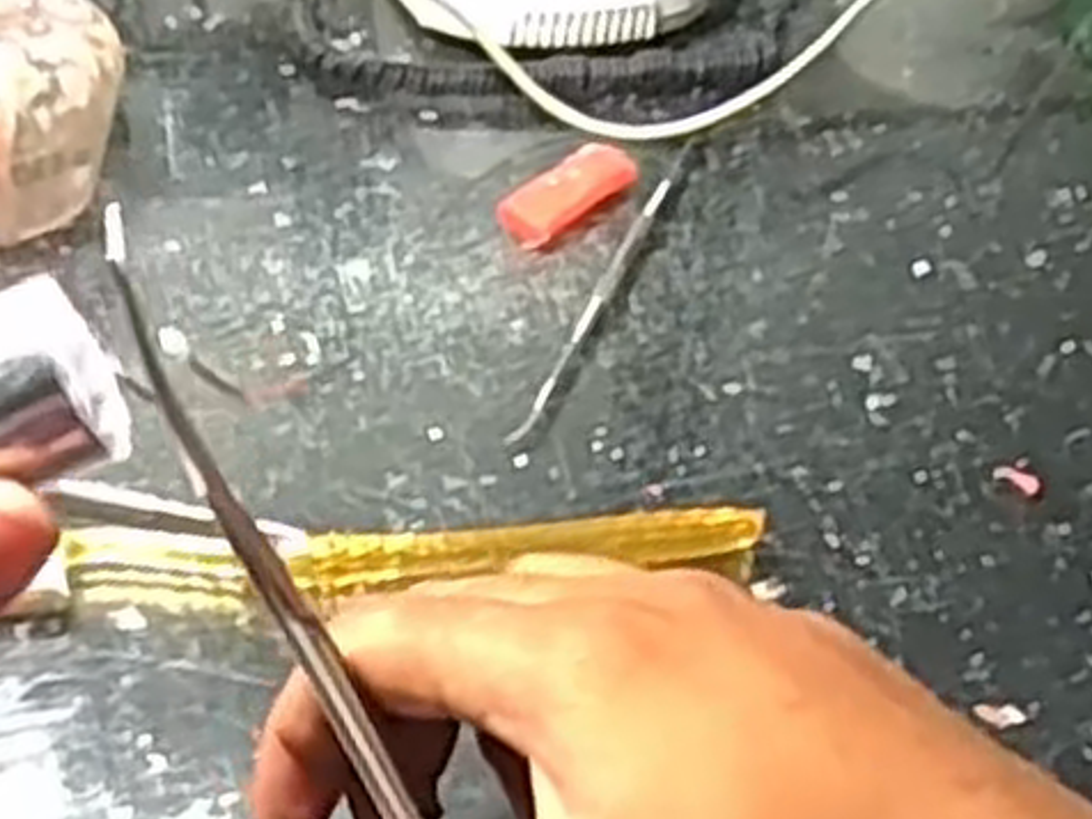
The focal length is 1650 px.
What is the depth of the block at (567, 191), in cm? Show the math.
Endpoints: (506, 236), (629, 154)
True span ≈ 4.3 cm
Span in pixels = sqrt((629 - 506)^2 + (236 - 154)^2) = 148 px
Distance = focal length * true span / span in pixels = 1650 * 4.3 / 148 = 47.9 cm
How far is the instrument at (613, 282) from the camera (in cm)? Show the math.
Endpoints: (691, 142), (515, 457)
True span ≈ 10.0 cm
Span in pixels = sqrt((691 - 515)^2 + (457 - 142)^2) = 361 px
Distance = focal length * true span / span in pixels = 1650 * 10.0 / 361 = 45.7 cm
